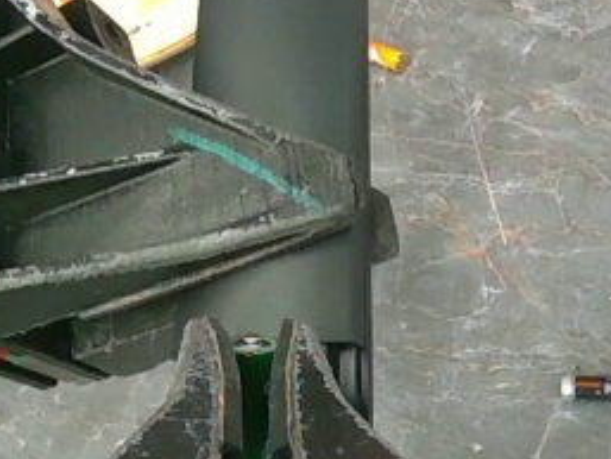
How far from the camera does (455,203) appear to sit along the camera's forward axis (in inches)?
16.84

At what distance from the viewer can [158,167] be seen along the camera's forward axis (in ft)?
0.597

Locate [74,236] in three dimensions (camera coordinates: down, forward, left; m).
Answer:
(0.001, 0.186, 0.047)

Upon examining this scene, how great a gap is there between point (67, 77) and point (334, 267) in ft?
0.254

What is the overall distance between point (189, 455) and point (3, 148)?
12.4 centimetres

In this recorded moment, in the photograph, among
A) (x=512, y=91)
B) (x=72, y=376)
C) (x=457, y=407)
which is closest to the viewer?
(x=72, y=376)

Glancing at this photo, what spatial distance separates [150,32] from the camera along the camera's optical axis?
1.738 feet

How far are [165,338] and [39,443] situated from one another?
10.20 inches

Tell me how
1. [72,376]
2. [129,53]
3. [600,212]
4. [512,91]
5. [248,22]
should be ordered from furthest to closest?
1. [512,91]
2. [600,212]
3. [129,53]
4. [72,376]
5. [248,22]

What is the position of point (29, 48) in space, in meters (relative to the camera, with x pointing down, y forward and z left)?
(-0.040, 0.203, 0.061)

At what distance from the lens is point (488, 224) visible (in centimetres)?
41.7

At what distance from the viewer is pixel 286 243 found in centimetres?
16.9

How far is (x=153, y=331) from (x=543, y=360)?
22.4 centimetres

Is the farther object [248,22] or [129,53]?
[129,53]

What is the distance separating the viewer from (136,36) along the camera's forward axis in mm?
534

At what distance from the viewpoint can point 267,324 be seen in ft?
0.552

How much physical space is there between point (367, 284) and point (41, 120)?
0.083 metres

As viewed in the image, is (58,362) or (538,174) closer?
(58,362)

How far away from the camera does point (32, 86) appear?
0.676ft

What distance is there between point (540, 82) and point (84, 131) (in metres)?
0.303

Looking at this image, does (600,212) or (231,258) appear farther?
(600,212)

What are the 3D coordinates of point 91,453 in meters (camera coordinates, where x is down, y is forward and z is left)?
(0.101, 0.416, 0.097)

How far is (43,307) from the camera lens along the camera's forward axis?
17.8 cm
